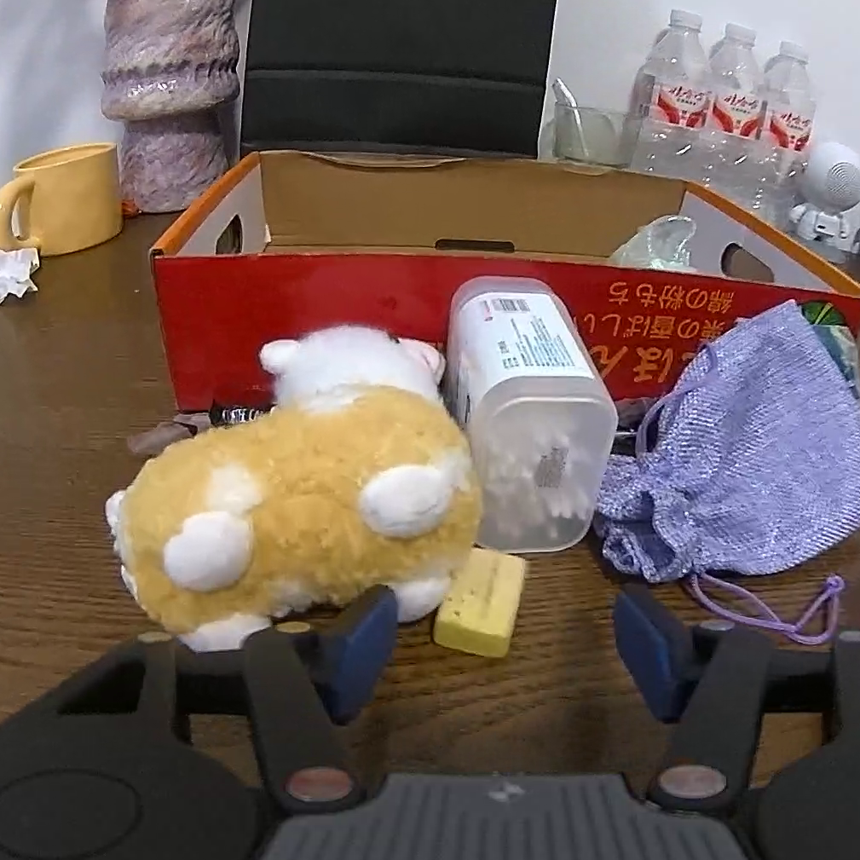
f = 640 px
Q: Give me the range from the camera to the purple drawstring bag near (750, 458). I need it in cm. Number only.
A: 23.5
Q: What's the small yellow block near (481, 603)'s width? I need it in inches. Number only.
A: 0.8
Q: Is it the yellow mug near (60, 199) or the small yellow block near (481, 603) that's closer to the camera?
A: small yellow block
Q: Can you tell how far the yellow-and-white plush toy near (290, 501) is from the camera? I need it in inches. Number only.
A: 5.9
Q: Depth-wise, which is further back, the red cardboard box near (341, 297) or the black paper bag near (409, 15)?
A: black paper bag
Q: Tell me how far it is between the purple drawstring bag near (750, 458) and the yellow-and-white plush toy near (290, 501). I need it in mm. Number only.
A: 170
